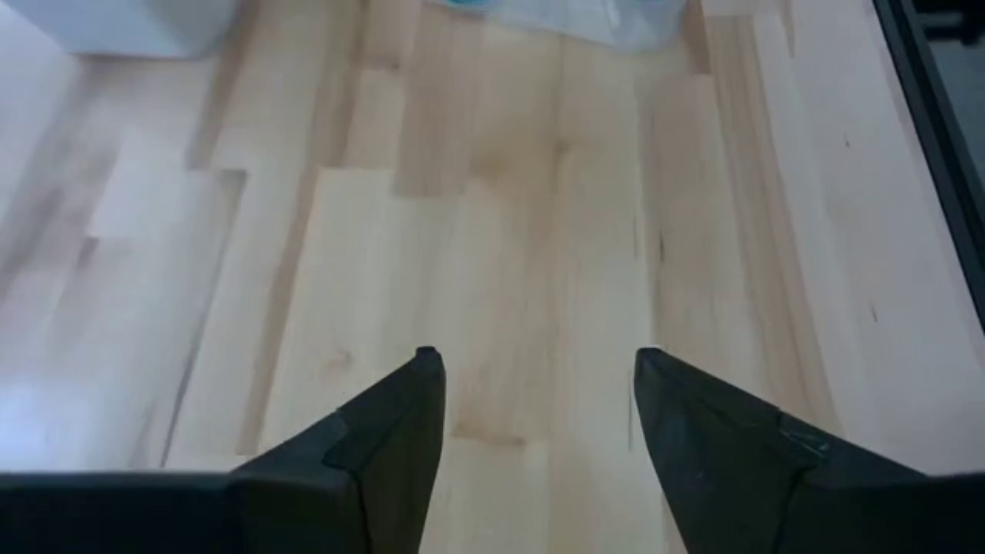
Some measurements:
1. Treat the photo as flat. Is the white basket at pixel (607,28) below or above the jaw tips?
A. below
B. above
B
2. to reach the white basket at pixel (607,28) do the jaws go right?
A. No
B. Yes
B
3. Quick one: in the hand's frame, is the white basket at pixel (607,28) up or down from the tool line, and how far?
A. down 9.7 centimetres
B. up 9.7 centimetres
B
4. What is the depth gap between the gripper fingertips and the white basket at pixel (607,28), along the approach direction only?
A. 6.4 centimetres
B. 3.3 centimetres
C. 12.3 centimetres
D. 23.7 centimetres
D
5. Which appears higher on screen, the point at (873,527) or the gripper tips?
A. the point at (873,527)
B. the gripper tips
B
